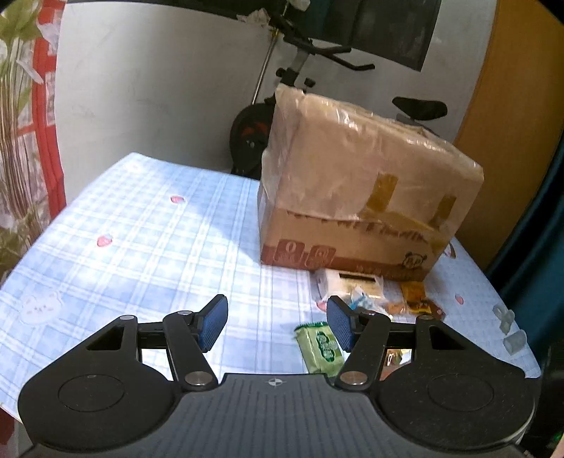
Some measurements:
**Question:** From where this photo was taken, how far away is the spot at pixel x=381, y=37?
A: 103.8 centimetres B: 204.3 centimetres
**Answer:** A

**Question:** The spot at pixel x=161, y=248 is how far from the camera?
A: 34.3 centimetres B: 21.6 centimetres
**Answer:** A

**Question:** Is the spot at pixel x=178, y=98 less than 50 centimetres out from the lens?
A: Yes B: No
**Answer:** B

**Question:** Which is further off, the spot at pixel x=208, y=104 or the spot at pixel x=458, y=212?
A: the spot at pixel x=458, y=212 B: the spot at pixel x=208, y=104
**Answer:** B

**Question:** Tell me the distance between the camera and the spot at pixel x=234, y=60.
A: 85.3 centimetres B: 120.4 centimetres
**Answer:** B

